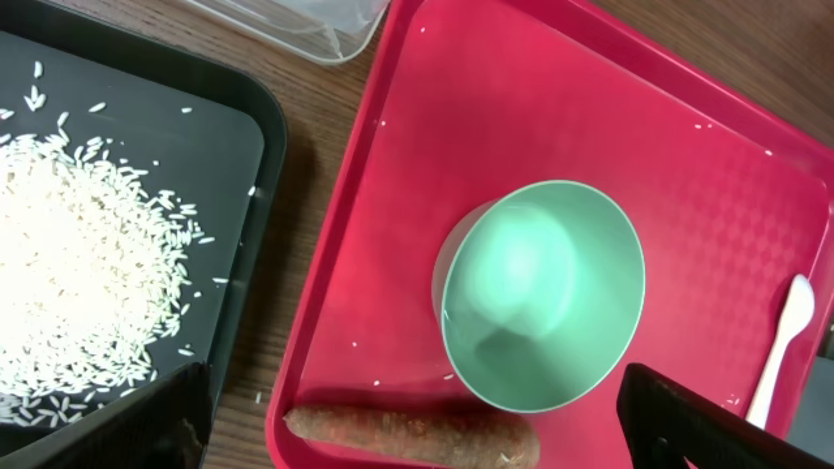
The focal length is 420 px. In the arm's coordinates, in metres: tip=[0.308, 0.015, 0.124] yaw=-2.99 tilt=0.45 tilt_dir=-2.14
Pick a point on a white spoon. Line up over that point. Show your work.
White spoon: at (798, 313)
Spot straight below the gripper: (337, 269)
Gap right in the image ≈ 0.364 m
Gap up in the image ≈ -0.055 m
Image right, in the arm's axes = (cos(yaw), sin(yaw)) = (cos(-2.99), sin(-2.99)) = (-0.989, -0.151)
Image up, in the arm's axes = (-sin(yaw), cos(yaw)) = (0.151, -0.989)
Move = gap right * image right + gap up * image up = 0.364 * (-0.989, -0.151) + (-0.055) * (0.151, -0.989) = (-0.368, -0.001) m
Target = tip + move = (0.308, 0.015) + (-0.368, -0.001) = (-0.060, 0.014) m
Distance to move = sqrt((-0.368)^2 + (-0.001)^2) = 0.368 m
Lined up before moving (within 0.02 m)? 0.368 >= 0.02, so no
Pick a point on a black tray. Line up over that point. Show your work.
Black tray: at (218, 145)
Spot straight below the gripper: (337, 269)
Gap right in the image ≈ -0.055 m
Gap up in the image ≈ 0.062 m
Image right, in the arm's axes = (cos(yaw), sin(yaw)) = (cos(-2.99), sin(-2.99)) = (-0.989, -0.151)
Image up, in the arm's axes = (-sin(yaw), cos(yaw)) = (0.151, -0.989)
Move = gap right * image right + gap up * image up = -0.055 * (-0.989, -0.151) + 0.062 * (0.151, -0.989) = (0.064, -0.053) m
Target = tip + move = (0.308, 0.015) + (0.064, -0.053) = (0.372, -0.038) m
Distance to move = sqrt(0.064^2 + (-0.053)^2) = 0.083 m
Lined up before moving (within 0.02 m)? 0.083 >= 0.02, so no
